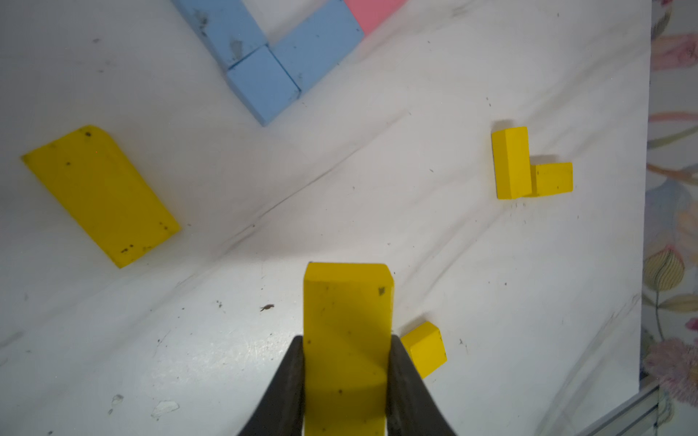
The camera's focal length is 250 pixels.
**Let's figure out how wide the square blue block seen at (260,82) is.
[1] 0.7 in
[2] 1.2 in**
[2] 1.2 in

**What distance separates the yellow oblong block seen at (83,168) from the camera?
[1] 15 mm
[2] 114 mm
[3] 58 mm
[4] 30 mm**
[2] 114 mm

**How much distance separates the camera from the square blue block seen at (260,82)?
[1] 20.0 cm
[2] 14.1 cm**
[2] 14.1 cm

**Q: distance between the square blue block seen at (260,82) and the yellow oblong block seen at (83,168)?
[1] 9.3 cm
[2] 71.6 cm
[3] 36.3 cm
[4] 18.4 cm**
[1] 9.3 cm

